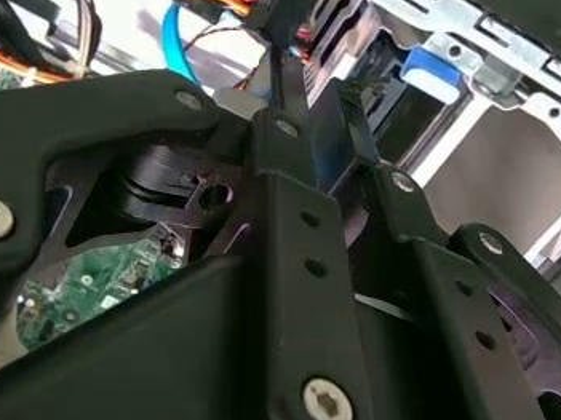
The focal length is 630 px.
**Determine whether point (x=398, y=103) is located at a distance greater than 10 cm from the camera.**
Yes

